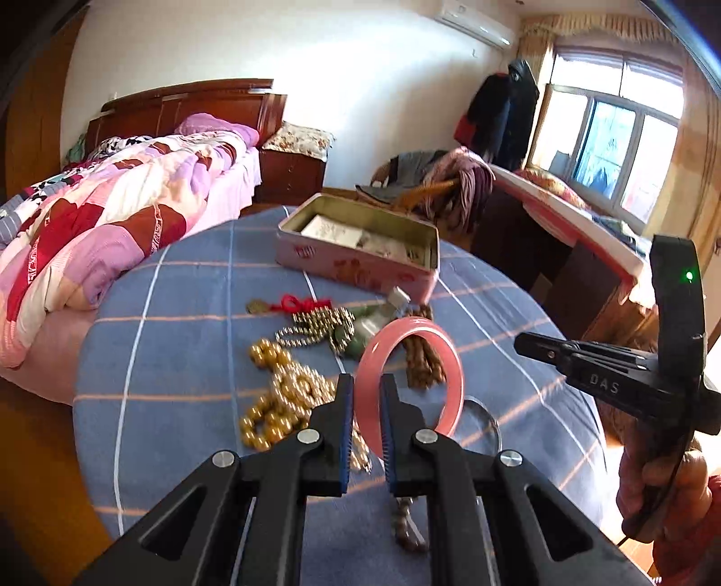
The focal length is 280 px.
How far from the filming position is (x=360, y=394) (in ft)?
0.392

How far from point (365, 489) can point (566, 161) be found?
8.961ft

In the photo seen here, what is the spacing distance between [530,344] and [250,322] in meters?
0.240

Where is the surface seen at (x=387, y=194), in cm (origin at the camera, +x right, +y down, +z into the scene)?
(12.2, -59.5, 133.3)

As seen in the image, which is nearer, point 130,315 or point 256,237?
point 130,315

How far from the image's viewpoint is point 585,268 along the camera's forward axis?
0.885 m

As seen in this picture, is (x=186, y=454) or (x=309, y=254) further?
(x=309, y=254)

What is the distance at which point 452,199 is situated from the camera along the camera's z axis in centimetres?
115.5

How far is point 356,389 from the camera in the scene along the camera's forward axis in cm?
11.9

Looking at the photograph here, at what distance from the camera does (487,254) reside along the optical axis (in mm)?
1589

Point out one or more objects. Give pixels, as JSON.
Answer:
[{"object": "raised pink bangle", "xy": [408, 374]}]

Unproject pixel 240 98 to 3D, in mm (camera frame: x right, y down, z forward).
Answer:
(-962, -1663, 1539)

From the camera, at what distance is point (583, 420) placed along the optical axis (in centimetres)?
20.7

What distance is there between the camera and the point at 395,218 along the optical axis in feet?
1.353

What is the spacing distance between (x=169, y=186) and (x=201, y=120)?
142.9 centimetres

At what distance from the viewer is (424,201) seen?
48.52 inches

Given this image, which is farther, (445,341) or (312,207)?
(312,207)

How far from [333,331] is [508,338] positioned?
211 mm
